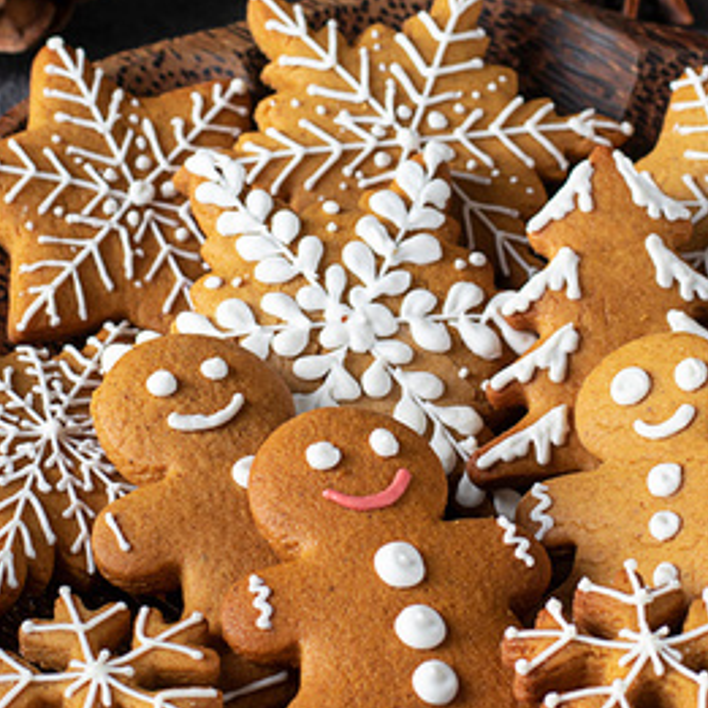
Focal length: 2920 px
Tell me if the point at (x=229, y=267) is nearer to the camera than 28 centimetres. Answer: no
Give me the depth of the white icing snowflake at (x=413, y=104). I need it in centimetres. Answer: 49.3 centimetres
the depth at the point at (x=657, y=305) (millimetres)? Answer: 457 millimetres
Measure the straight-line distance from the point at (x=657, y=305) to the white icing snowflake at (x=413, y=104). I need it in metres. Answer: 0.062 metres
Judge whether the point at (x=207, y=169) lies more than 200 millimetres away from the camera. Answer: yes
